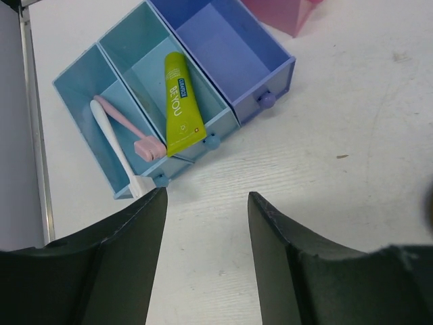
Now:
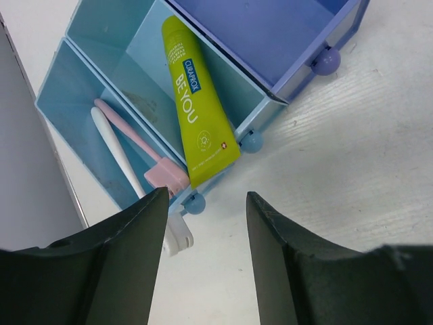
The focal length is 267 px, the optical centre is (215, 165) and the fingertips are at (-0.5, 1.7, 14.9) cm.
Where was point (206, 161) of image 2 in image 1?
[181, 139]
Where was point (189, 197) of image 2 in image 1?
[158, 174]
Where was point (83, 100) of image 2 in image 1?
[86, 93]
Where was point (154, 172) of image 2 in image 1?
[142, 142]
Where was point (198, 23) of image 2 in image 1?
[195, 57]
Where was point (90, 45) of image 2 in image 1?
[112, 54]
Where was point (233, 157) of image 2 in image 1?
[201, 137]
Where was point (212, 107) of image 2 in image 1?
[193, 108]
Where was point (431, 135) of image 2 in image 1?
[322, 160]
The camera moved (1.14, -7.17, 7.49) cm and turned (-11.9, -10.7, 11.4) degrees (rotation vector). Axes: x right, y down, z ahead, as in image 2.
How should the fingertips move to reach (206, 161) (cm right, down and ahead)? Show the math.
Same point in image 1: (181, 139)
Lens distortion: small
With the camera's turn undone = (181, 139) rotated by (11.9, 10.7, -11.4) degrees = (220, 84)
Disparity in y = 84 − 161 = -77 px
Pixels from centre = 84 − 165 = -81 px
Depth = (focal length × move down − pixels from centre × move ahead) ÷ disparity = (267 × (-7.17) − (-81) × 7.49) ÷ (-77) = (-1914.39 − (-606.69)) ÷ (-77) = -1307.7 ÷ (-77) = 17.0 cm
Right of the camera = (x − centre x) × depth ÷ focal length = (206 − 215) × 17.0 ÷ 267 = -0.6 cm
Down from the camera = (y − centre y) × depth ÷ focal length = (161 − 165) × 17.0 ÷ 267 = -0.3 cm
From the fingertips = (right, down, depth) − fingertips = (-0.6, -0.3, 17.0) − (-0.5, 1.7, 14.9) = (-0.1, -2.0, 2.1) cm
Between the fingers? no
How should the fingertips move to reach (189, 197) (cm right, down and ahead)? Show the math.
Same point in image 1: (158, 174)
Lens distortion: small
With the camera's turn undone = (158, 174) rotated by (11.9, 10.7, -11.4) degrees = (206, 125)
Disparity in y = 125 − 197 = -72 px
Pixels from centre = 125 − 165 = -40 px
Depth = (focal length × move down − pixels from centre × move ahead) ÷ disparity = (267 × (-7.17) − (-40) × 7.49) ÷ (-72) = (-1914.39 − (-299.6)) ÷ (-72) = -1614.79 ÷ (-72) = 22.4 cm
Right of the camera = (x − centre x) × depth ÷ focal length = (189 − 215) × 22.4 ÷ 267 = -2.2 cm
Down from the camera = (y − centre y) × depth ÷ focal length = (197 − 165) × 22.4 ÷ 267 = 2.7 cm
From the fingertips = (right, down, depth) − fingertips = (-2.2, 2.7, 22.4) − (-0.5, 1.7, 14.9) = (-1.7, 1.0, 7.5) cm
Between the fingers? no
